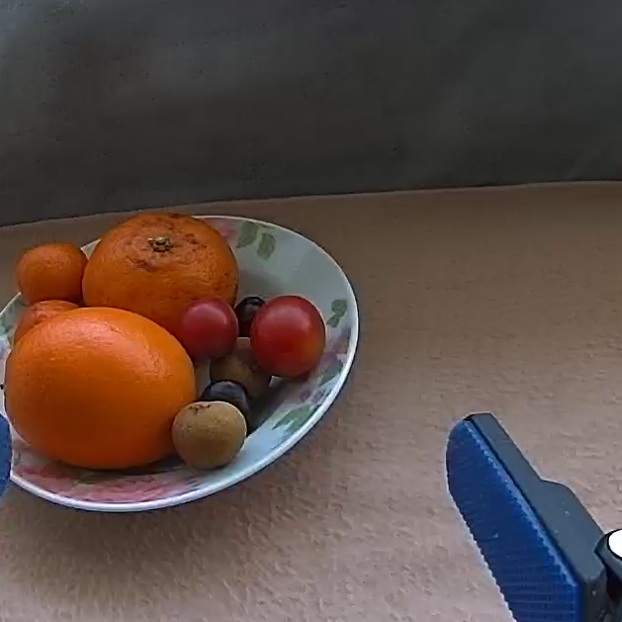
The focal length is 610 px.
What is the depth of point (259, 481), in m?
0.228
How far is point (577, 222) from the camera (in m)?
0.303
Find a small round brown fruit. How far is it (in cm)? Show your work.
Position in the image: (207, 432)
Edge pixels: (172, 435), (245, 435)
Size in the image = 245 - 172 = 73 px
True size: about 2.6 cm
Distance from the camera = focal length * true size / size in the image = 610 * 2.6 / 73 = 21.7 cm
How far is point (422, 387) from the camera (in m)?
0.250
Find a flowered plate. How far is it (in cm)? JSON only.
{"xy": [278, 263], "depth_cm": 30.3}
